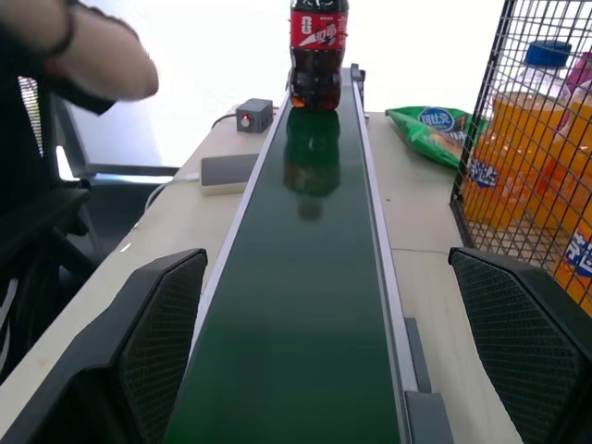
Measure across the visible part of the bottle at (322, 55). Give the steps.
Real size ≈ 5.5 cm
Endpoints: (291, 55), (343, 55)
Size in pixels = 343 - 291 = 52 px
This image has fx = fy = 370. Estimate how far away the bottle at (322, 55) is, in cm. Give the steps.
Depth = focal length * real size / size in pixels = 370 * 5.5 / 52 = 39.1 cm
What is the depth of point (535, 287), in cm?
7.1
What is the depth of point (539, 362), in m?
0.066
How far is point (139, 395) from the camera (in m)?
0.062
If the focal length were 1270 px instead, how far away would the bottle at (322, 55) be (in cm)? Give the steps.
Depth = focal length * real size / size in pixels = 1270 * 5.5 / 52 = 134.3 cm
